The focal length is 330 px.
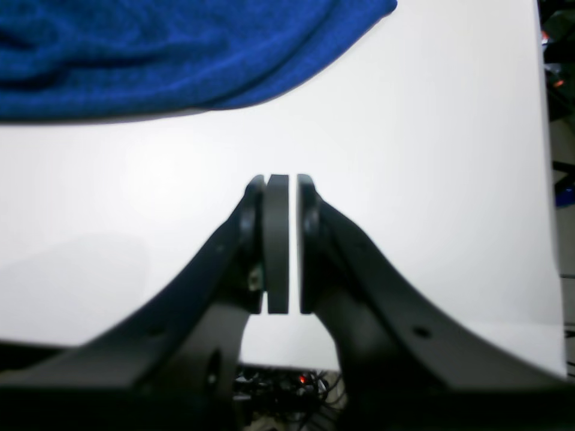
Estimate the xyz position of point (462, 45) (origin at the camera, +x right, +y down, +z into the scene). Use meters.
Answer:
(0.193, -0.187, 0.349)

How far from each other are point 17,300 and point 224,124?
131mm

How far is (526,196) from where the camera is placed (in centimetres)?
34.5

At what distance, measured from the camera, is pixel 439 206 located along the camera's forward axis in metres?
0.281

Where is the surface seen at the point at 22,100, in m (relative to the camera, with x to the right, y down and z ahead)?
(-0.117, -0.051, 0.151)

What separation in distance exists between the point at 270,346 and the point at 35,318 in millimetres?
113

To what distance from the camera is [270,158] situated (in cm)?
21.2

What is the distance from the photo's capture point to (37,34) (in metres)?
0.155

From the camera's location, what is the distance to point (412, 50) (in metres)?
0.302

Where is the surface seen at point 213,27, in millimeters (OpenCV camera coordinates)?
(-44, -114, 202)

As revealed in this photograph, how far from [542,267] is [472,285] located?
4.69 inches

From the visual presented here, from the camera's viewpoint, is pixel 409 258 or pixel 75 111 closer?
pixel 75 111

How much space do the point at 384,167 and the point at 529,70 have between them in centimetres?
33.0

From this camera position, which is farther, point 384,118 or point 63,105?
point 384,118

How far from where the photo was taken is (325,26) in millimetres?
249

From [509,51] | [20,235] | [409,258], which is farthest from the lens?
[509,51]

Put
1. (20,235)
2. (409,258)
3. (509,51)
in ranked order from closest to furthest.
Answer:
1. (20,235)
2. (409,258)
3. (509,51)

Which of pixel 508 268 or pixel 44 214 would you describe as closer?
pixel 44 214

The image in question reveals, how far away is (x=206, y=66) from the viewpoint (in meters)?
0.193

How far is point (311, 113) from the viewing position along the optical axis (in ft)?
0.762

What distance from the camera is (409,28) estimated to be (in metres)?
0.306

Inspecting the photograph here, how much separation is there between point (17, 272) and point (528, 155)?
0.465 metres

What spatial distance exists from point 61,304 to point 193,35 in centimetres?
15.8
